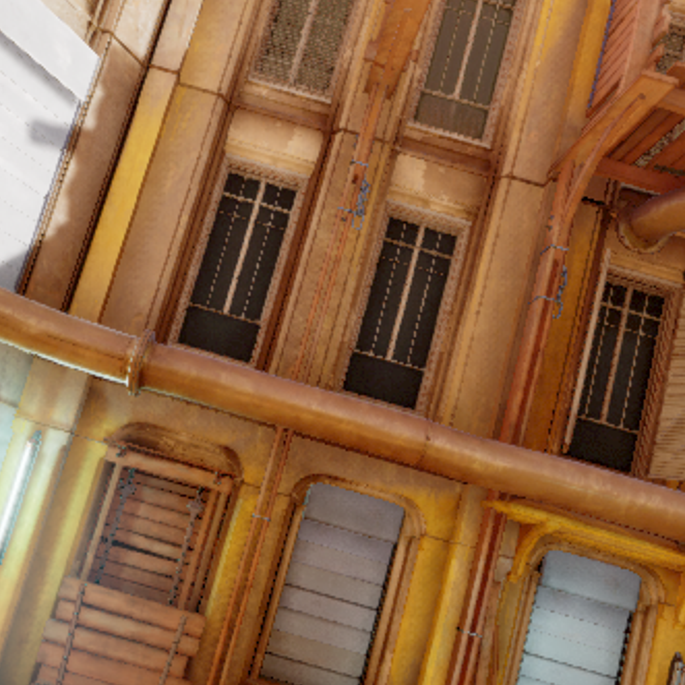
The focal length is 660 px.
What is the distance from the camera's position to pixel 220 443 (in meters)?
7.76

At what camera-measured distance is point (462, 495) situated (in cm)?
810

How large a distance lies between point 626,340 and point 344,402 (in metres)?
4.65

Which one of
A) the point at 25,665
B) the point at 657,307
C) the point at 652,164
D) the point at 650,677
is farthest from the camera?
the point at 657,307

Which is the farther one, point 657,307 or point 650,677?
point 657,307

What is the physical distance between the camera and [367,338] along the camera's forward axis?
29.5 ft

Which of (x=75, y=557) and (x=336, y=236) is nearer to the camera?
(x=75, y=557)

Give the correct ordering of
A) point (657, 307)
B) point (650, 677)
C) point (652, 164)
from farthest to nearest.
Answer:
point (657, 307), point (652, 164), point (650, 677)

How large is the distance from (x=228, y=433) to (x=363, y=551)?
86.2 inches

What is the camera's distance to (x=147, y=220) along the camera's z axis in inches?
330

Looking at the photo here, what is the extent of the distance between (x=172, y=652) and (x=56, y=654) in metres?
1.32

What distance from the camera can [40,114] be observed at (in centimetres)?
749

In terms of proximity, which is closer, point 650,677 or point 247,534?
point 247,534

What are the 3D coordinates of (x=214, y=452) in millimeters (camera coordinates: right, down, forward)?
(-1593, 1364, 7848)

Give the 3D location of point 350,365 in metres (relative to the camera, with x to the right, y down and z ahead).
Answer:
(0.05, 0.35, 8.85)

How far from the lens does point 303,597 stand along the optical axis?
7.66 m

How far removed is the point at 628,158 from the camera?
9284 mm

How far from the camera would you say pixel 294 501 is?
7.87 metres

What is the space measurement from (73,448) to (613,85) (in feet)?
25.6

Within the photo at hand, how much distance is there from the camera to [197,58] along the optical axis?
29.9 ft

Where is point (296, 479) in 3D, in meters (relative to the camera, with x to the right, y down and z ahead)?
(-0.58, 1.67, 7.79)

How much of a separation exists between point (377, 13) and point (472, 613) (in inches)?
307

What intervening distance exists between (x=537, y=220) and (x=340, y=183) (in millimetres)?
2578
